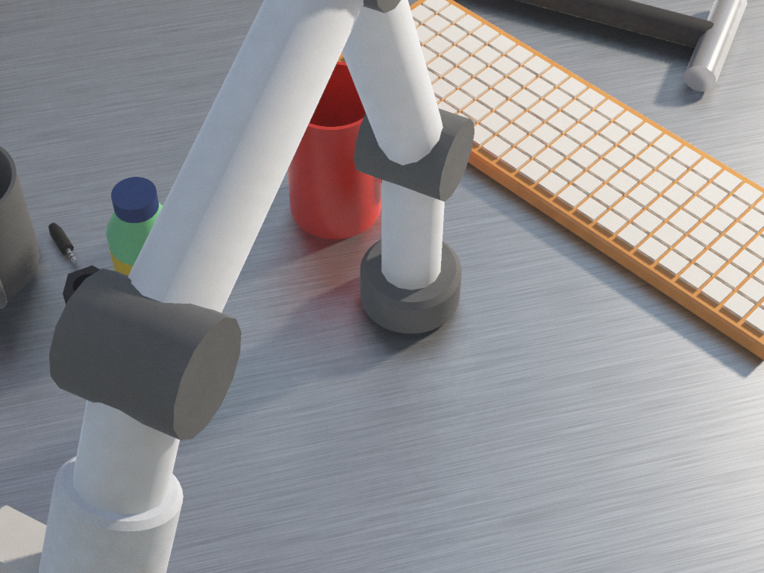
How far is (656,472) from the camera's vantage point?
2.962 ft

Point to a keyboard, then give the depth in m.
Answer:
(603,169), 1.054 m

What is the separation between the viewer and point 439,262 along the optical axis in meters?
0.954

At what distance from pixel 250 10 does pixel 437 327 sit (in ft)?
1.267

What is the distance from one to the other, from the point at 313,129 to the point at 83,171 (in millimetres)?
230

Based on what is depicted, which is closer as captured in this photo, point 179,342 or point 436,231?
point 179,342

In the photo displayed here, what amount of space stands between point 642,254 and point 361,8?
425mm

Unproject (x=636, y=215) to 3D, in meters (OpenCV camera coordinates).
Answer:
(0.192, -0.054, 1.029)

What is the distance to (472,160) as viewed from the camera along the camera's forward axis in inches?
42.29

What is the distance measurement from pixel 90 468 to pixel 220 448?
13.05 inches

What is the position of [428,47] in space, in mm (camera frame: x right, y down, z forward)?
(39, -201, 1145)

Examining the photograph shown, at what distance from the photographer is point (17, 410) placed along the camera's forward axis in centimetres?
93.2

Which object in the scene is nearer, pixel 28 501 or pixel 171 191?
pixel 171 191

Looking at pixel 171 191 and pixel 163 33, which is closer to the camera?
pixel 171 191

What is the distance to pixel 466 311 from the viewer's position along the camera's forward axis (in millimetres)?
988

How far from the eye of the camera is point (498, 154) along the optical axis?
3.492 ft

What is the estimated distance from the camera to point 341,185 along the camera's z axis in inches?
38.82

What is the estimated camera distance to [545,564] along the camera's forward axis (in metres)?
0.860
